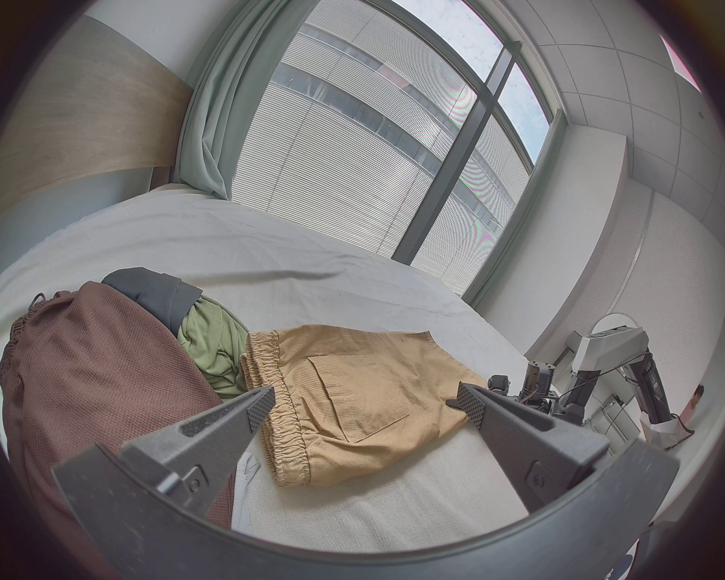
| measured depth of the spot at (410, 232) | 1479 mm |
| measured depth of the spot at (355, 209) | 1224 mm |
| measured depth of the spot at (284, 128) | 797 mm |
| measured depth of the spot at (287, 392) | 175 mm |
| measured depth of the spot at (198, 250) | 359 mm |
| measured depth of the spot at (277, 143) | 825 mm |
